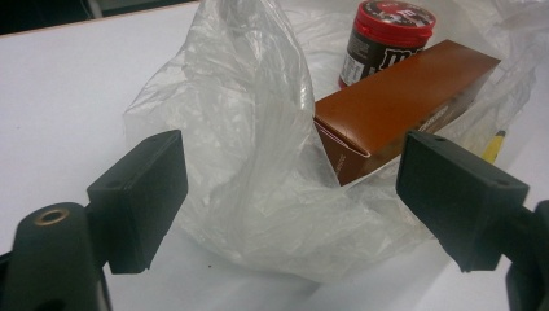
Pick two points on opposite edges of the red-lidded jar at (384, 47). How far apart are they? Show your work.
True span ~ 5.1 cm
Endpoints: (350, 38), (411, 55)
Span in pixels = sqrt((411 - 350)**2 + (55 - 38)**2) = 63 px
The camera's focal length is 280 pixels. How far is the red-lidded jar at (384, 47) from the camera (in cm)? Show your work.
Depth = focal length * true span / span in pixels = 280 * 5.1 / 63 = 22.7 cm
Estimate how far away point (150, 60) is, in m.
0.299
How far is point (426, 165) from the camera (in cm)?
8.9
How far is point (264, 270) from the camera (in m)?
0.144
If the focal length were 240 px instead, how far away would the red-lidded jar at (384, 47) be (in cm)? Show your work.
Depth = focal length * true span / span in pixels = 240 * 5.1 / 63 = 19.4 cm
